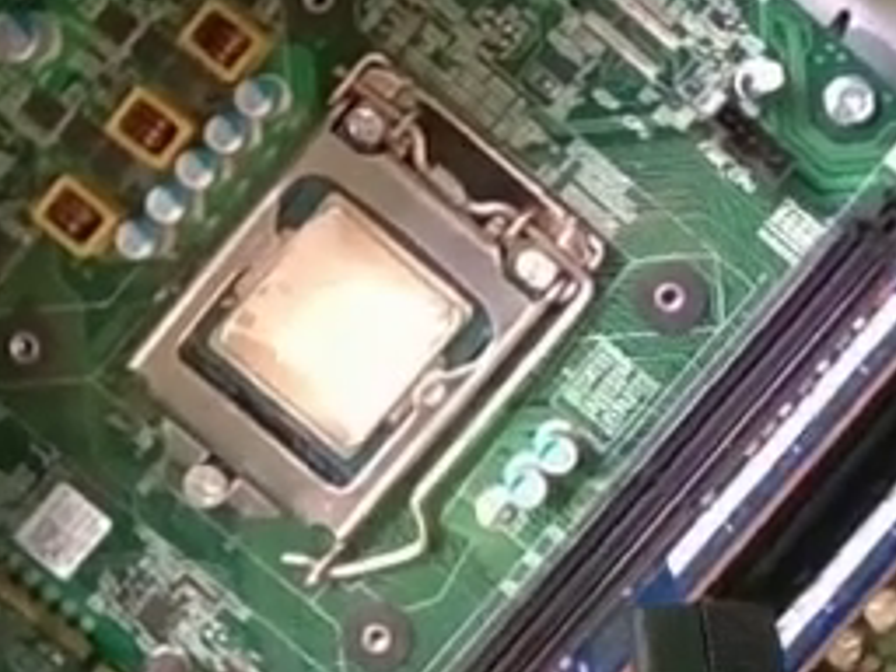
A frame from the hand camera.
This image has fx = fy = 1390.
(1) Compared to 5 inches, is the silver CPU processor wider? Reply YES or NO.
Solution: NO.
